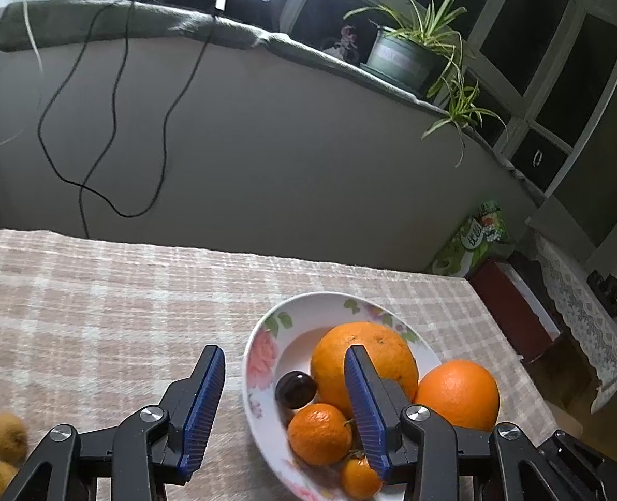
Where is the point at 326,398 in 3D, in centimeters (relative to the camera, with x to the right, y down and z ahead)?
(1.2, 8.8, 17.7)

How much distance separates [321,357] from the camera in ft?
0.617

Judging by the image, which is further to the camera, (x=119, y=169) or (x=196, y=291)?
(x=119, y=169)

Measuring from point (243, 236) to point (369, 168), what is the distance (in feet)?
0.969

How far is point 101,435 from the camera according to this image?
6.1 cm

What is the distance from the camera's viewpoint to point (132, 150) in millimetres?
430

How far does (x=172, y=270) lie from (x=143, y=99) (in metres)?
0.303

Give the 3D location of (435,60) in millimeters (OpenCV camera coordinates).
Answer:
(265, -392, 535)

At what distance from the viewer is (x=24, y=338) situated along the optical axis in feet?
0.459

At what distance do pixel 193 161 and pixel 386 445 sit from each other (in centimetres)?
52.1

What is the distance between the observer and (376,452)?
7.0 centimetres

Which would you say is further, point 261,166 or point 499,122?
point 499,122

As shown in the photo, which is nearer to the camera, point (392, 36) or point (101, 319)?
point (101, 319)

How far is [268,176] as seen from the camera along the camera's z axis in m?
0.573

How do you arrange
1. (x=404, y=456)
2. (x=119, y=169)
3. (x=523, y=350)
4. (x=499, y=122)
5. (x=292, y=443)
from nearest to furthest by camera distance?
(x=404, y=456), (x=292, y=443), (x=119, y=169), (x=523, y=350), (x=499, y=122)

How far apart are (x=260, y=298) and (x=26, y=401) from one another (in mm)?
202

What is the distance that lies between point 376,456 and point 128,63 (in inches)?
19.39

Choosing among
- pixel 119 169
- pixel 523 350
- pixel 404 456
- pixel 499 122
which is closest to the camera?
pixel 404 456

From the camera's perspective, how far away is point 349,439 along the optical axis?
15.5cm

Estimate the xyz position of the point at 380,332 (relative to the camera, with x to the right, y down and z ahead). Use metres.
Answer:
(0.048, 0.053, 0.200)

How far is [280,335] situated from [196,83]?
390 mm

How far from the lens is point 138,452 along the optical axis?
0.181ft

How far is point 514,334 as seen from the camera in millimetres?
759
